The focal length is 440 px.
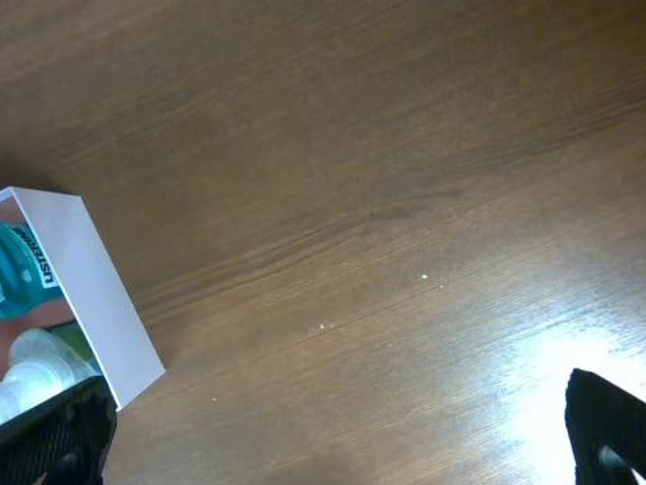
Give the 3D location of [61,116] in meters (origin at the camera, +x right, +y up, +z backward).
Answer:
(-0.255, 0.123, -0.422)

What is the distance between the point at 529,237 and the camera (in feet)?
1.358

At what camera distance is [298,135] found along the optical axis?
417 millimetres

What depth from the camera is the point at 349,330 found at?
0.421 metres

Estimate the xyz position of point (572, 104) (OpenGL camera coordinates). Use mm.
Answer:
(236, 131, -410)

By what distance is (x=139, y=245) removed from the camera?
42.3 centimetres

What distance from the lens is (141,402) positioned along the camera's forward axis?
0.428 metres

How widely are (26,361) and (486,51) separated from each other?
46.1cm

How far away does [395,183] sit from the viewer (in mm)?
416

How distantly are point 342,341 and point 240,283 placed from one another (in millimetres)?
113

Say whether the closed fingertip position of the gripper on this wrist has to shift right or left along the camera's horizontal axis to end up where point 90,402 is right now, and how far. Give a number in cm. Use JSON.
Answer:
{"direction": "left", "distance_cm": 4.6}

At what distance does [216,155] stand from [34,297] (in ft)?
0.635

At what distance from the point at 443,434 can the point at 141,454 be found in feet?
0.974

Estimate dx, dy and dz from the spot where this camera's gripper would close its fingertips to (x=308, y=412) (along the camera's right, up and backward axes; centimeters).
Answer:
(-1.3, -13.1, -32.9)

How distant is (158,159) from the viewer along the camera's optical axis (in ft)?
1.380

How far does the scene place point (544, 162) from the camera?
412 mm

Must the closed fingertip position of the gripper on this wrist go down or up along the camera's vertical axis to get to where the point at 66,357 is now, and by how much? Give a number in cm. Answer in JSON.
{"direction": "down", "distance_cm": 5.2}

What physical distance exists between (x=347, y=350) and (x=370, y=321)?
0.119ft

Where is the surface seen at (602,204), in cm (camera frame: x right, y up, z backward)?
(26.5, 3.6, -41.1)

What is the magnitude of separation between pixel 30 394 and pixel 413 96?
15.48 inches

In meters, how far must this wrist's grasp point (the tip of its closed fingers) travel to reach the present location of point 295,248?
0.327

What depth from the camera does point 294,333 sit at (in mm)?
422
